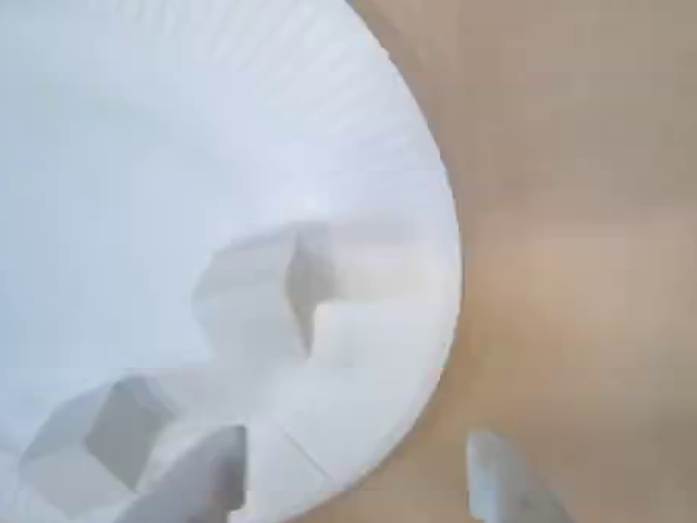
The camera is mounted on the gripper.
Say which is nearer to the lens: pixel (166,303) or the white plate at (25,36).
The white plate at (25,36).
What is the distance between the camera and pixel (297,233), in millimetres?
About 139 mm.
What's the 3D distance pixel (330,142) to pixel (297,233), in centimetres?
About 2.7 cm.
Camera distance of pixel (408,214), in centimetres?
About 13.2 cm.
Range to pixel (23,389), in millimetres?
About 165 mm.
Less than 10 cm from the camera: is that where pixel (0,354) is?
No.
